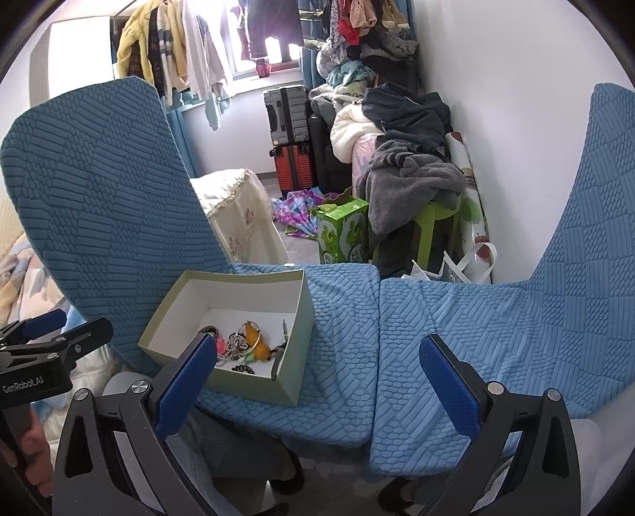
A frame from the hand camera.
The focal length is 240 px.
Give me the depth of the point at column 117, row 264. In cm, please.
28.4 centimetres

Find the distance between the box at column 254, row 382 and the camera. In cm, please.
25.4 centimetres

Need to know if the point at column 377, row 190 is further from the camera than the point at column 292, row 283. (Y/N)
Y

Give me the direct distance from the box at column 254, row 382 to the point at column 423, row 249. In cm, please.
66.9 centimetres

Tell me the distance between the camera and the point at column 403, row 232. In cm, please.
87.6 centimetres

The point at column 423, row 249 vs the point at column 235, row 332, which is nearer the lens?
The point at column 235, row 332

